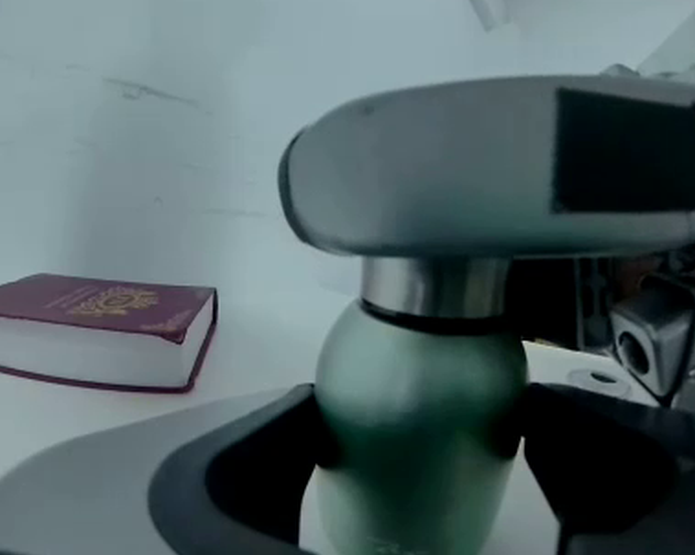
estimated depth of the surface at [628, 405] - 5.4 centimeters.
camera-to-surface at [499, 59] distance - 113.8 centimeters.
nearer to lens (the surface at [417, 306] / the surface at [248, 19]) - The surface at [417, 306].
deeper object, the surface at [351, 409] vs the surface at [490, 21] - The surface at [490, 21].
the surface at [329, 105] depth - 53.6 centimeters.
